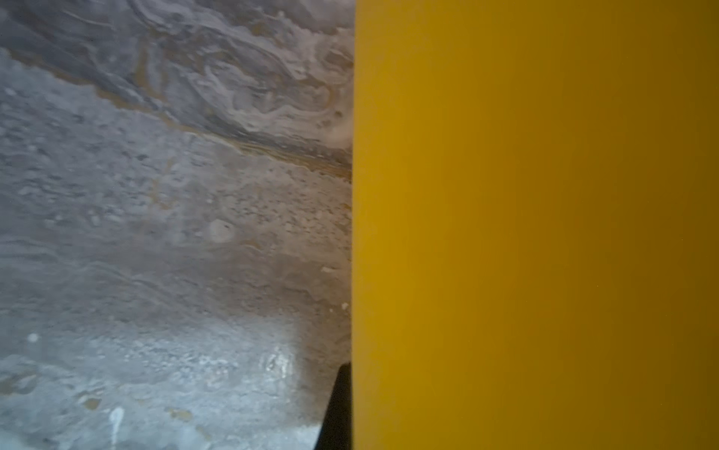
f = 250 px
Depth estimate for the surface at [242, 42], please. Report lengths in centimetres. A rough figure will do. 10
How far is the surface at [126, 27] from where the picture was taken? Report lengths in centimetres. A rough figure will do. 9
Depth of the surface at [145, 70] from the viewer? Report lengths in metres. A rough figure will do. 0.10
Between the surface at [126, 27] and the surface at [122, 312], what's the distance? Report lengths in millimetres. 104
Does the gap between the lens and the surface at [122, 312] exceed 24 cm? no
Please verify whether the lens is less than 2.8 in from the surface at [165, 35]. no
